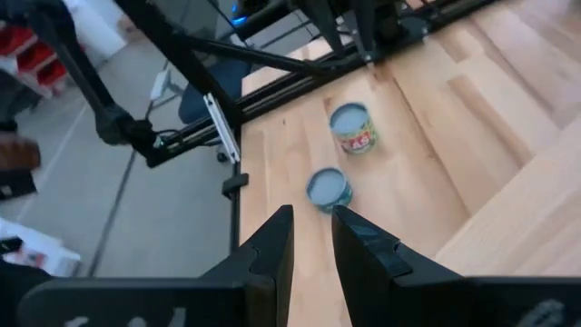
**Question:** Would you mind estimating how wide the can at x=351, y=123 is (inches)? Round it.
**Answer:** 2 in

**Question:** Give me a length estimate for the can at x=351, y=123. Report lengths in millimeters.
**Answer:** 82 mm

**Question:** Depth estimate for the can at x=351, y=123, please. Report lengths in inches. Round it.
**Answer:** 18 in

